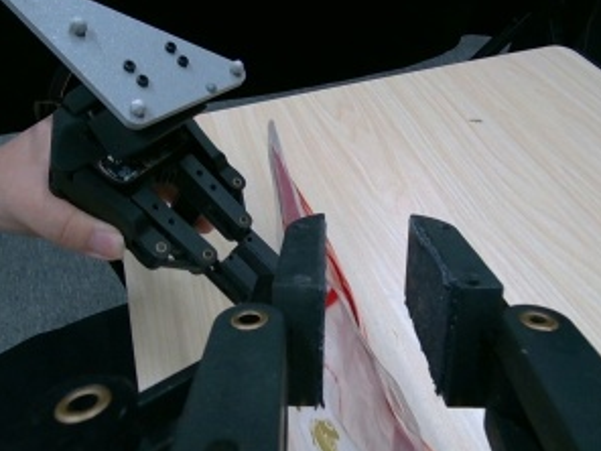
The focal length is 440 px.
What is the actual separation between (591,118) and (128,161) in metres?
0.496

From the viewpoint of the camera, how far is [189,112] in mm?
194

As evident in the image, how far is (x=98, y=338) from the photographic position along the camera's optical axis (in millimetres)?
406

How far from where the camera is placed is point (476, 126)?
46.9cm

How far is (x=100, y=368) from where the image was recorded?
38.0 cm

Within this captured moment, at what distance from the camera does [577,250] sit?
36.3cm

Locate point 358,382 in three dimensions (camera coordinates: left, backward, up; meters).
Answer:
(-0.039, -0.292, -0.105)

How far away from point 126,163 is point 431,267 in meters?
0.167

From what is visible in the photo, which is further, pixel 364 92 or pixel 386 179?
pixel 364 92

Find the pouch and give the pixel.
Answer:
[352, 366]

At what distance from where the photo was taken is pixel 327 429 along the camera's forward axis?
0.277m

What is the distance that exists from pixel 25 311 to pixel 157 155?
1.007m

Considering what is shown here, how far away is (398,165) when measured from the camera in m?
0.433

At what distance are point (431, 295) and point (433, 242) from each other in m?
0.012

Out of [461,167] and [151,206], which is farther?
[461,167]

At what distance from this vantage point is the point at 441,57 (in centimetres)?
150.3

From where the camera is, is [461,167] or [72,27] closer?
[72,27]

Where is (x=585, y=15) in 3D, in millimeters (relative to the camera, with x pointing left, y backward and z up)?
(-837, -1231, 617)
